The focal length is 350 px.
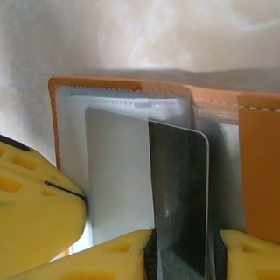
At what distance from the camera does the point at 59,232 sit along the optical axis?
0.124 metres

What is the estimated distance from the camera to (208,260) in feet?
0.303

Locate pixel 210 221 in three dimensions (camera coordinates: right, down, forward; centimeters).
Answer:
(1.9, 2.2, 9.4)

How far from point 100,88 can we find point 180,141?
0.149ft

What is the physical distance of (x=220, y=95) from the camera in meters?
0.085

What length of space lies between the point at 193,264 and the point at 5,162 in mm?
79

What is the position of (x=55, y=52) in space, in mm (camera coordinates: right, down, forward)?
(-37, -39, 154)

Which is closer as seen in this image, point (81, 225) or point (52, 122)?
point (81, 225)

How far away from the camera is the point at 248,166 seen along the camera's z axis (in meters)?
0.077

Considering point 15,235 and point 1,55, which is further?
point 1,55

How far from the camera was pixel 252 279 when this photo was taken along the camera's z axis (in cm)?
6.4

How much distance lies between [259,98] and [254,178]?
18 mm

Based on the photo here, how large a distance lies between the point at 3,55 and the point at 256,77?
0.167 m

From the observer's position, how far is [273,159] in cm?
7.1

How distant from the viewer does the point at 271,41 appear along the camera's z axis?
0.073 metres

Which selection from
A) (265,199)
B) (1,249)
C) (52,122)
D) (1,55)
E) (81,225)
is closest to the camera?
(265,199)

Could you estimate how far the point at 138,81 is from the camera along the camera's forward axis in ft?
0.355

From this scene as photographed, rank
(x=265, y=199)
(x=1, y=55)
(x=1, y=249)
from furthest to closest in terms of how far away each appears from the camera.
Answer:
(x=1, y=55), (x=1, y=249), (x=265, y=199)

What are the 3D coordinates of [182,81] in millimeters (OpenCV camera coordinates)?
(12, -17, 98)

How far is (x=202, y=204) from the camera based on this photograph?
3.45 inches

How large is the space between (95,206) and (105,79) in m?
0.046

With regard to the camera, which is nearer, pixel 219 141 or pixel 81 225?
pixel 219 141

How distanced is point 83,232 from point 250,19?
98 millimetres
